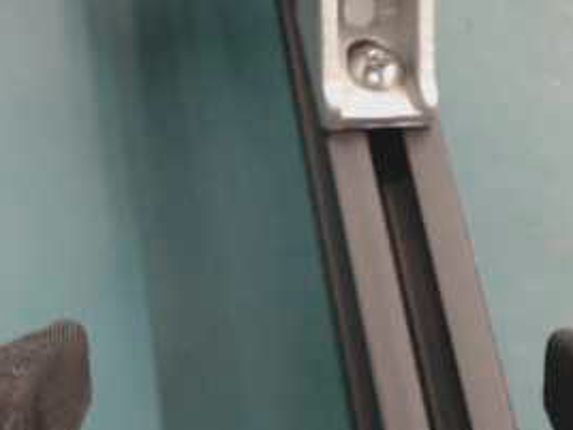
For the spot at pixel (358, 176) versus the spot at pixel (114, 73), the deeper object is the spot at pixel (114, 73).
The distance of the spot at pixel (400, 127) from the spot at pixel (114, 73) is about 7.4cm.
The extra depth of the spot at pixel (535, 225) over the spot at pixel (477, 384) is 6.6cm.
